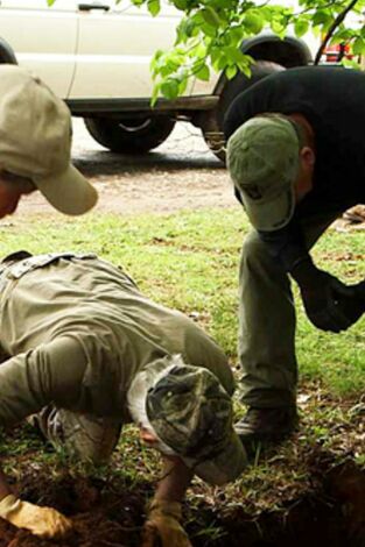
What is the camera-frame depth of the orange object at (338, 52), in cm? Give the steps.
Edges: (323, 55), (351, 50)
Physical size across the view ≈ 26.2 cm
Size in the image = √((351 - 323)² + (55 - 50)²) = 28 px
Focal length ≈ 1020 px
Depth = focal length × physical size / size in the image = 1020 × 26.2 / 28 = 954.4 cm
